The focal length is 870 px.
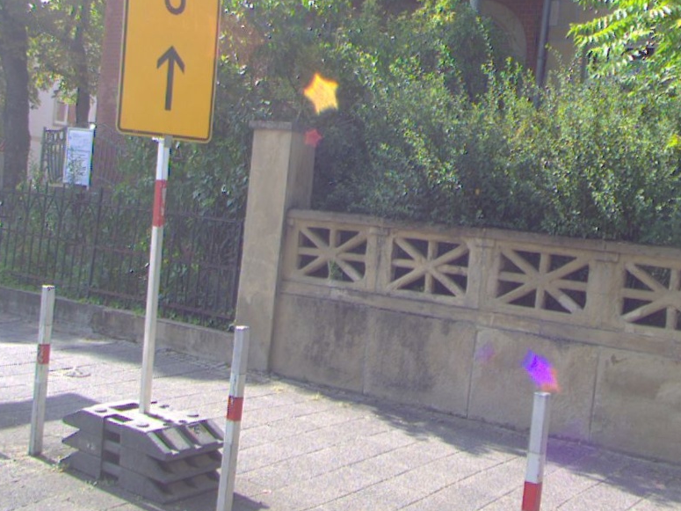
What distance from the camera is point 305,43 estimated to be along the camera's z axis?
743cm

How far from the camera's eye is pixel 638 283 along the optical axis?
20.6 feet

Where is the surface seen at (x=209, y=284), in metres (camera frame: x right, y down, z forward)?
(-1.24, 0.27, 8.41)

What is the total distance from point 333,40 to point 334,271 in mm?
1947

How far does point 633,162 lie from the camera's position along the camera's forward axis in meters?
6.00

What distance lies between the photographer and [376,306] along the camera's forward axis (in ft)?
22.5

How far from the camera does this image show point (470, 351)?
20.9ft

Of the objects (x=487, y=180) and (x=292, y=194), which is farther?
(x=292, y=194)

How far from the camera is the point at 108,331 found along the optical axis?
8459mm

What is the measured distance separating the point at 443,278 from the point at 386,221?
2.04 feet

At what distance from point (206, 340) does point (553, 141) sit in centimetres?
350

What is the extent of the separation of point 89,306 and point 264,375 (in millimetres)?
2307

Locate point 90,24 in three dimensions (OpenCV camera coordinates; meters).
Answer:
(-8.21, -7.33, 29.10)

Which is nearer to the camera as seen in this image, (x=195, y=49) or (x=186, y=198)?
(x=195, y=49)

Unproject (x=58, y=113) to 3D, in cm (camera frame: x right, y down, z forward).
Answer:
(-1693, -821, 5349)

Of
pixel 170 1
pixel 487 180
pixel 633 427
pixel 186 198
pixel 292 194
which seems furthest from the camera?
pixel 186 198

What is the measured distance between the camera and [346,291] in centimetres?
700

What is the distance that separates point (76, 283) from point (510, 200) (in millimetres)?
4821

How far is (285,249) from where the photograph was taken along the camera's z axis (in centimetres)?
736

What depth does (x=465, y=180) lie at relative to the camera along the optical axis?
6.44 metres

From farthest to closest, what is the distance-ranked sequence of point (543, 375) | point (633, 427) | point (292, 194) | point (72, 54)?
point (72, 54) > point (292, 194) > point (543, 375) > point (633, 427)

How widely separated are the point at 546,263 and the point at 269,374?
2.56 m

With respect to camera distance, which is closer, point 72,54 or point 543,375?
point 543,375
